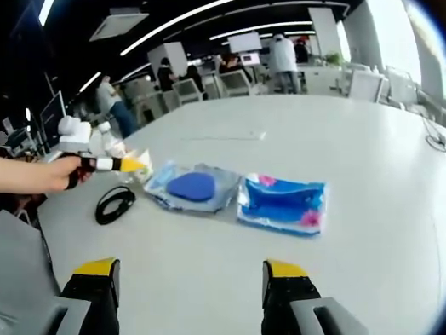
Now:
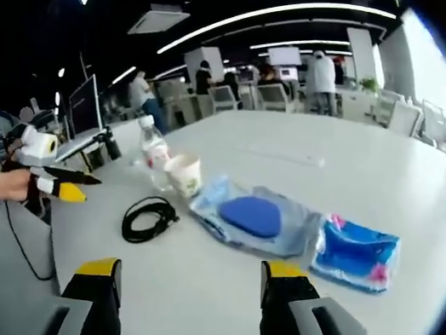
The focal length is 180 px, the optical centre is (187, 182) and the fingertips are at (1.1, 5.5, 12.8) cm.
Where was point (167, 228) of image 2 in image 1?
[128, 207]
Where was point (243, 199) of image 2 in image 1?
[185, 176]
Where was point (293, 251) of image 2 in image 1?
[219, 206]
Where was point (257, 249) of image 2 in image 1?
[195, 210]
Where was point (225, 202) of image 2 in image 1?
[172, 180]
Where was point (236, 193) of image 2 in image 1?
[180, 172]
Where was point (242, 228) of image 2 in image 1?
[183, 197]
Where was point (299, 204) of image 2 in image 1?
[232, 172]
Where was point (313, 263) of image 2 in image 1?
[239, 215]
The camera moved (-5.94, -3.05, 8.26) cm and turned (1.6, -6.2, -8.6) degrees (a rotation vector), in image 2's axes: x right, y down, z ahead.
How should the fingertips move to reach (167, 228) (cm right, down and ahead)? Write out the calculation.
Match in image 1: (128, 207)
Lens distortion: small
With the camera's turn undone = (128, 207) rotated by (-1.6, 6.2, 8.6) degrees = (145, 204)
Shift in y = 204 - 228 = -24 px
Pixels from centre = 204 - 182 = 22 px
Depth = (focal length * move down - pixels from centre * move ahead) / shift = (180 * (-3.05) - 22 * 8.26) / (-24) = (-549 - 181.72) / (-24) = -730.72 / (-24) = 30.4 cm
Right of the camera = (x - centre x) * depth / focal length = (167 - 187) * 30.4 / 180 = -3.4 cm
Down from the camera = (y - centre y) * depth / focal length = (228 - 182) * 30.4 / 180 = 7.8 cm
From the fingertips = (right, down, depth) - fingertips = (-3.4, 7.8, 30.4) - (1.1, 5.5, 12.8) = (-4.5, 2.3, 17.6) cm
Between the fingers? no
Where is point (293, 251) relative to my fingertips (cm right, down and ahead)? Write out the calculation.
Match in image 1: (219, 206)
Lens distortion: too large to triangulate
Estimated depth ~ 18.5 cm
Right of the camera ~ 13.3 cm
Down from the camera ~ 8.7 cm
From the fingertips = (right, down, depth) - fingertips = (13.3, 8.7, 18.5) - (1.1, 5.5, 12.8) = (12.2, 3.2, 5.7) cm
Between the fingers? no
